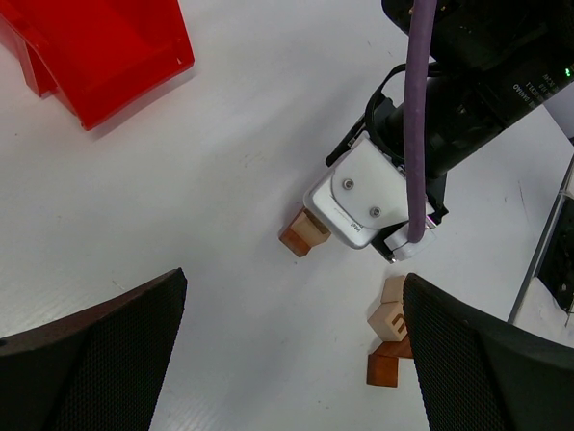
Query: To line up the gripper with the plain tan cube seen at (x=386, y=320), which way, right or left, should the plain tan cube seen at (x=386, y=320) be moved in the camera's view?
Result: left
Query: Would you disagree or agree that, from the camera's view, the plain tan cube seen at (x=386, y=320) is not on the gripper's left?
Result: agree
